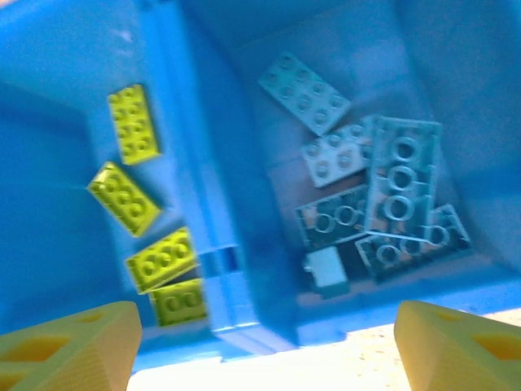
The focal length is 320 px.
Prompt: Which direction, right or left, gets the blue eight-stud rectangular plastic brick at (x=330, y=220) over to the yellow-green lego at (x=127, y=103)?
Response: left

Prompt: The gripper's maximum opening is 1.9cm. Is the studs-up blue brick at (x=290, y=81) too wide to go between the fingers?
Response: Yes.

Prompt: From the viewpoint of the camera, is the yellow-green lego at (x=127, y=103) to the right or left of the studs-up blue brick at (x=290, y=81)?
Response: left

Prompt: Measured from the blue eight-stud rectangular plastic brick at (x=330, y=220), is the studs-up blue brick at (x=290, y=81) up or down in the camera frame?
Response: up

Prompt: If the robot picked up the blue eight-stud rectangular plastic brick at (x=330, y=220), which way would it have to carry it in the image to reach the yellow-green lego at (x=127, y=103), down or up?
Response: up

